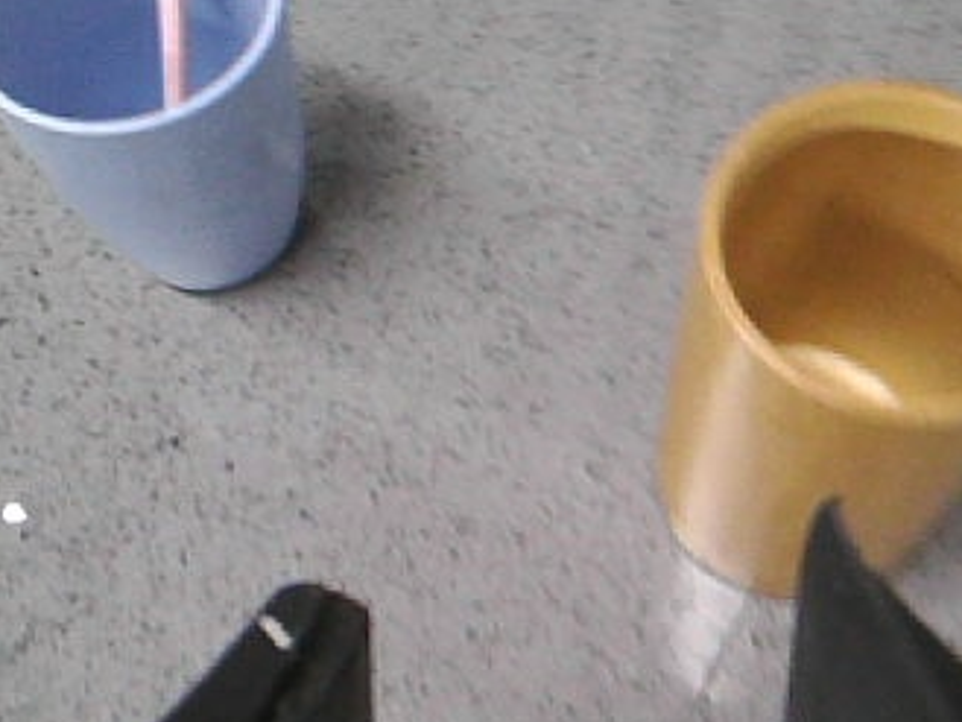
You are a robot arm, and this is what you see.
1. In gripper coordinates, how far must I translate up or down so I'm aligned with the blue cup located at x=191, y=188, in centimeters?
Down: 3.6 cm
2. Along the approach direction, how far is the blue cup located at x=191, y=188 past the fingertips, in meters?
0.255 m
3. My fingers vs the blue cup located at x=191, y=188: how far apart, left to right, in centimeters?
Left: 9.5 cm
